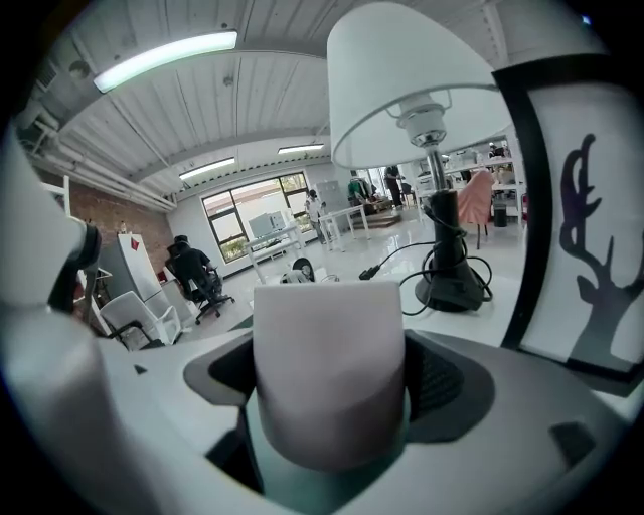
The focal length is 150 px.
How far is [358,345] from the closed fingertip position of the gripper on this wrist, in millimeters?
49

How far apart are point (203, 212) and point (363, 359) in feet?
16.923

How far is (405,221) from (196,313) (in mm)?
5102

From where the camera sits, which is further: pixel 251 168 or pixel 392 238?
pixel 251 168

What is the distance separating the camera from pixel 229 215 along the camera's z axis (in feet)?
13.273

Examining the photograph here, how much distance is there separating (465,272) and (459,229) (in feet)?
0.172

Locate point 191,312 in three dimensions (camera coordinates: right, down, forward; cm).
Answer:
(-242.1, 102.0, 208.4)

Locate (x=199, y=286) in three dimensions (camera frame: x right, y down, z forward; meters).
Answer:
(-1.718, 0.414, 1.675)

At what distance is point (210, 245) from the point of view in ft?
12.351

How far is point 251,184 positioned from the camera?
13.746ft

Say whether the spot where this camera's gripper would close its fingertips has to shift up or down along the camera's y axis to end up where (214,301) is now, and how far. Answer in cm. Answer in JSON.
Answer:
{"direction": "down", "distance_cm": 65.5}

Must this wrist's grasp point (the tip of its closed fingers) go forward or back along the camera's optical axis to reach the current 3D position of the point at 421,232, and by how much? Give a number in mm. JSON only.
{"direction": "forward", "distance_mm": 2405}

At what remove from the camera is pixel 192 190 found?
3.197m

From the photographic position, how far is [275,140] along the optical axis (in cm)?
265.0

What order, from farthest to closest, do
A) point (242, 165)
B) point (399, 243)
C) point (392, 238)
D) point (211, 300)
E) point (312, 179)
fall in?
point (312, 179), point (242, 165), point (392, 238), point (399, 243), point (211, 300)

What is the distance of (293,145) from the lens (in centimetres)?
342.6

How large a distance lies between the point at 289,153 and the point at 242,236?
2.880 meters

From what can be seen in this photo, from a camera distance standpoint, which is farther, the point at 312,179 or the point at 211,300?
the point at 312,179

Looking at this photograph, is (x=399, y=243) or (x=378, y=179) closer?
(x=399, y=243)

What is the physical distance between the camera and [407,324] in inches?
6.12

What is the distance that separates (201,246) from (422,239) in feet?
17.501

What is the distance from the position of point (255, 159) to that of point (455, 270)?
4660 millimetres

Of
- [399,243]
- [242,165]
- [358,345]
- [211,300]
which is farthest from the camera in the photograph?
[242,165]

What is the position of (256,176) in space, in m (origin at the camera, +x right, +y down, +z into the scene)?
(-2.223, -2.510, 4.203)

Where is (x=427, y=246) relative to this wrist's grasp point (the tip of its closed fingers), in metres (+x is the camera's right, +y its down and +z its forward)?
(1.439, -0.178, 1.805)

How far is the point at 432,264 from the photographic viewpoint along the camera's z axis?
0.587 feet

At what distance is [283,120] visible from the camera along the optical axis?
229.0cm
